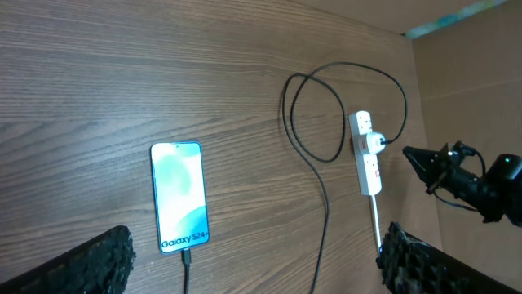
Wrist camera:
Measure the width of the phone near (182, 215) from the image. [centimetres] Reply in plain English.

Side to side, the width of the phone near (182, 215) is about 7.4 centimetres.

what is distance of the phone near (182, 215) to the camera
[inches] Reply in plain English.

In camera coordinates, the phone near (182, 215) has a depth of 15.5 inches.

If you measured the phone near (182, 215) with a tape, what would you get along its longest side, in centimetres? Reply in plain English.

The longest measurement of the phone near (182, 215) is around 15.5 centimetres.

